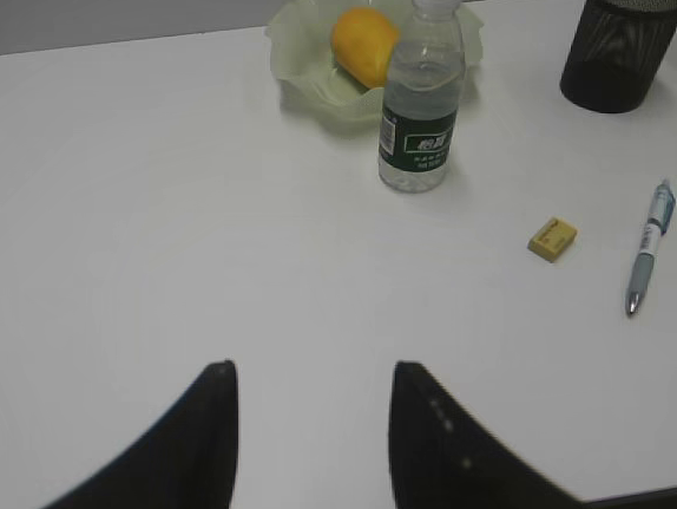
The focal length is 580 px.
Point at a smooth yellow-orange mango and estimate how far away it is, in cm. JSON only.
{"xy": [363, 38], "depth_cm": 56.3}
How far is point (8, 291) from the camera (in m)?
0.451
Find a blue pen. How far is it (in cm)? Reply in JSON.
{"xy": [662, 204], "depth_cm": 46.0}
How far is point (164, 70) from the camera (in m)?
0.640
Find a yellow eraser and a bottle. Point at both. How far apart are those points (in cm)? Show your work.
Yellow eraser: pixel (557, 234), depth ~ 44.5 cm
Bottle: pixel (426, 65), depth ~ 41.5 cm
Difference in the image plane ~ 16.0 cm
Depth difference = 44.5 - 41.5 = 3.0 cm
Straight-line distance = sqrt(difference in the image plane**2 + depth difference**2) = sqrt(16.0**2 + 3.0**2) = 16.3 cm
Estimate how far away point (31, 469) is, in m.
0.360
